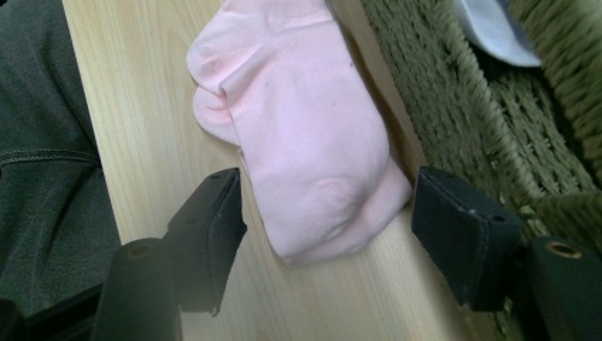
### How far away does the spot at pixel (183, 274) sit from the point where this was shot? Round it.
The camera is 7 cm from the spot at pixel (183, 274).

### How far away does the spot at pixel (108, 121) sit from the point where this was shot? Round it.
The camera is 20 cm from the spot at pixel (108, 121).

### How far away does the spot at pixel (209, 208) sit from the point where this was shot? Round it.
The camera is 8 cm from the spot at pixel (209, 208).

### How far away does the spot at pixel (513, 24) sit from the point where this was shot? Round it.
The camera is 16 cm from the spot at pixel (513, 24).

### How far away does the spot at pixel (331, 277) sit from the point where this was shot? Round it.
The camera is 18 cm from the spot at pixel (331, 277).

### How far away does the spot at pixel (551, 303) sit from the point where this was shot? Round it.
The camera is 5 cm from the spot at pixel (551, 303).

